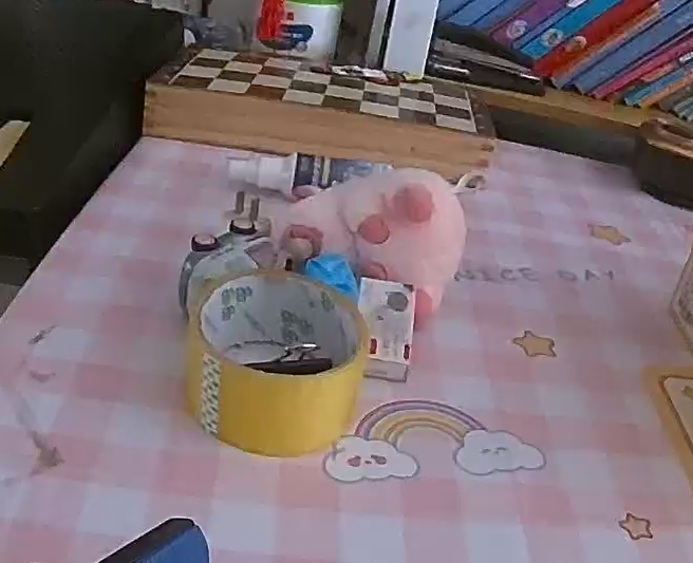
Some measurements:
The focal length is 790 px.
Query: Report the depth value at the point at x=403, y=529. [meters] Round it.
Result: The depth is 0.31 m.
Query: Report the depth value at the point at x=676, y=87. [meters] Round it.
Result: The depth is 0.81 m.
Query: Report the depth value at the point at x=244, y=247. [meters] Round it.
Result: The depth is 0.42 m.
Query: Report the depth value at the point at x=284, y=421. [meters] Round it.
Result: The depth is 0.33 m.
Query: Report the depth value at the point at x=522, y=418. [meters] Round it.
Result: The depth is 0.39 m.
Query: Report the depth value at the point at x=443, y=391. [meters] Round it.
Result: The depth is 0.40 m.
